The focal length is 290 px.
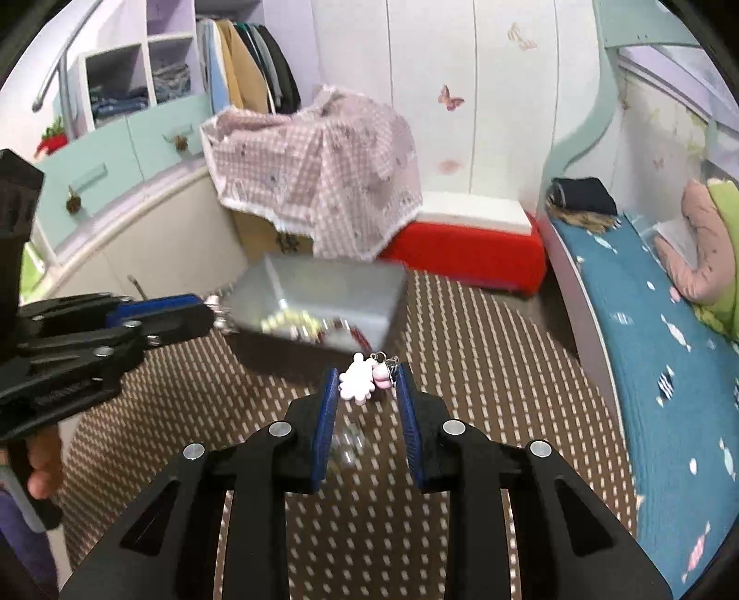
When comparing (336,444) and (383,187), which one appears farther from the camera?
(383,187)

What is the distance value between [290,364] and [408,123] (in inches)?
50.91

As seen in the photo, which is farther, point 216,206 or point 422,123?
point 422,123

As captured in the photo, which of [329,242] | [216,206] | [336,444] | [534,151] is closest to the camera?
[336,444]

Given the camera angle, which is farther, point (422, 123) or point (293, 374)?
point (422, 123)

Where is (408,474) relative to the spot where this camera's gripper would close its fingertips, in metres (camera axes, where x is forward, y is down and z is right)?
(0.042, 0.077, 0.029)

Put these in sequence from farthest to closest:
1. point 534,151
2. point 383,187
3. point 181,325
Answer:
point 534,151 > point 383,187 > point 181,325

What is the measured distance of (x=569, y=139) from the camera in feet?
3.034

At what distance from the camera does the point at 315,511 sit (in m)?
0.155

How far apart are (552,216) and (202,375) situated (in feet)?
4.615

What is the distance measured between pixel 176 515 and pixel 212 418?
0.657ft

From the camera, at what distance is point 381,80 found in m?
1.046

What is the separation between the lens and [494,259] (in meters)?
1.166

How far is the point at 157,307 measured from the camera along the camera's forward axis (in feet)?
0.419

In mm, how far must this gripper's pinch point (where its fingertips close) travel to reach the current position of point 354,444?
83

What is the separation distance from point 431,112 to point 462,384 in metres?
1.359

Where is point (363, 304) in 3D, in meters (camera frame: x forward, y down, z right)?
(0.275, -0.004, -0.001)

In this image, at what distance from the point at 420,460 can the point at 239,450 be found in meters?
0.049

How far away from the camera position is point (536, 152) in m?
1.063

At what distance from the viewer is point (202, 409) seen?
0.717 feet

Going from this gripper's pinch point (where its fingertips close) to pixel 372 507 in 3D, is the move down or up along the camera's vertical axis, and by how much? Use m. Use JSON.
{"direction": "down", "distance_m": 0.095}

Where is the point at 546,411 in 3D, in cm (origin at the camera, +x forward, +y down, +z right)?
(18.7, 8.4, 14.8)

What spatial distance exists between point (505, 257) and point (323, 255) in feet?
2.745

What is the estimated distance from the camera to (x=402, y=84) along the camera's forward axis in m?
1.039

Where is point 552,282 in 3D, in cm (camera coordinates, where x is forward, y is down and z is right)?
(131.6, -14.0, 103.1)

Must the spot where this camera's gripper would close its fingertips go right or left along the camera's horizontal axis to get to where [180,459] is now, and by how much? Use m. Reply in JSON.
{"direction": "left", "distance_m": 0.051}

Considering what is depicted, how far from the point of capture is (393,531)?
0.462 feet
